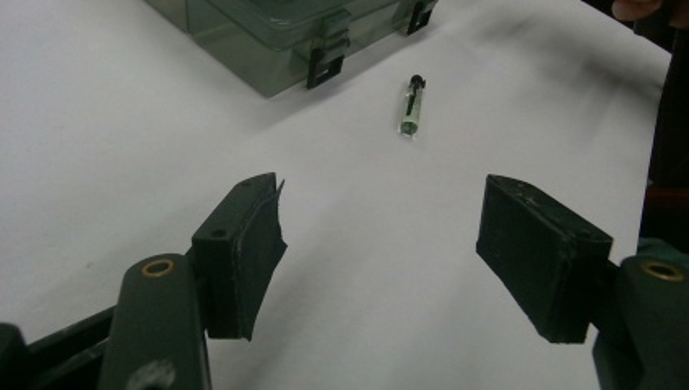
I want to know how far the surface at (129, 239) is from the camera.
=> Estimated at 13.1 centimeters.
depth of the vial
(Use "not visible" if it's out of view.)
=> The vial sits about 21.3 centimeters away.
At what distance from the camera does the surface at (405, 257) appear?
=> I'd say 16.2 centimeters.
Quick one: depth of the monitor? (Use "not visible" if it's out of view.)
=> not visible
